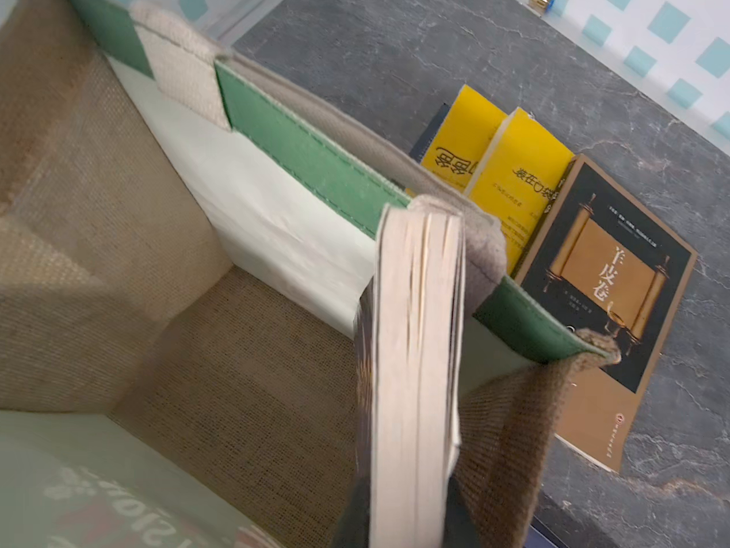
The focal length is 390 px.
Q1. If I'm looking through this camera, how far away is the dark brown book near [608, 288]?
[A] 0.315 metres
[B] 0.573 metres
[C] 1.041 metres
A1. [A]

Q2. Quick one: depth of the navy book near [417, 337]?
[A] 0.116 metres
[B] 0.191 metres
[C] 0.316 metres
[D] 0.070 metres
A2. [D]

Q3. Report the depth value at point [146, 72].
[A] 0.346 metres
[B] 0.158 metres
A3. [B]

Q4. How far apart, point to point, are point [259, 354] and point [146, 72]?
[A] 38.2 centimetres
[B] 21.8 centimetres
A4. [B]

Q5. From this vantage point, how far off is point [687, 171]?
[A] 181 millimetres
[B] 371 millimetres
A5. [B]

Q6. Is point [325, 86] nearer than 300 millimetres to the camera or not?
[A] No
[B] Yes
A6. [A]

